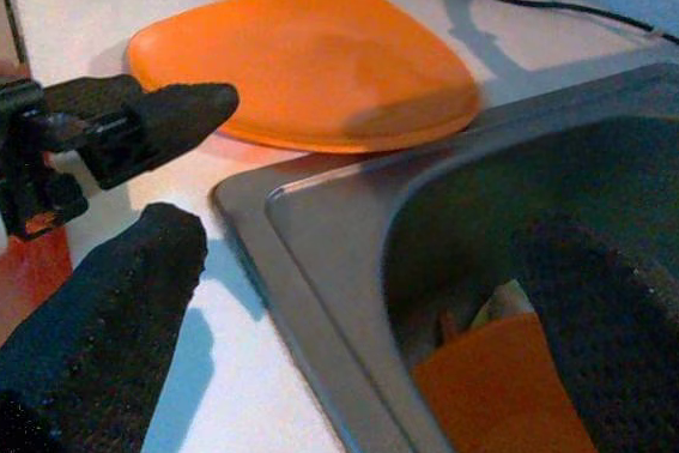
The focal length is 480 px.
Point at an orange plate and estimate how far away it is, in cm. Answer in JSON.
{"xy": [335, 72], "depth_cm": 33.9}
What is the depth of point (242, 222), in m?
0.229
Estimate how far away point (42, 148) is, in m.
0.141
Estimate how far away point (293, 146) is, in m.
0.263
